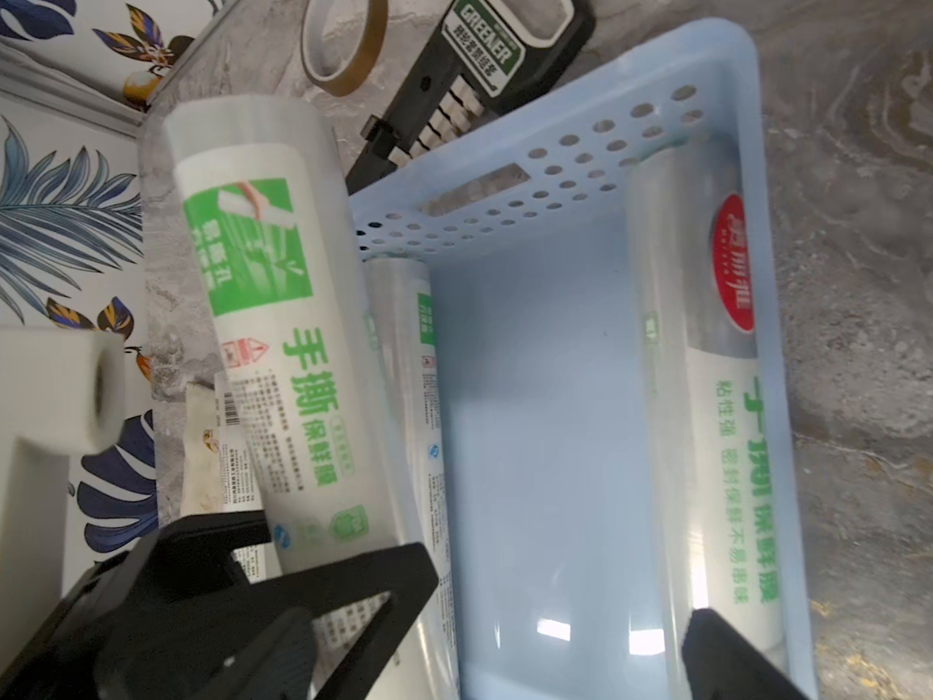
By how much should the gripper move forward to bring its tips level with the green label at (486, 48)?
about 0.260 metres
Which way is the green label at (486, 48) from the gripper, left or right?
left
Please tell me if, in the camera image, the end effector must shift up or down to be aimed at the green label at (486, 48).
up
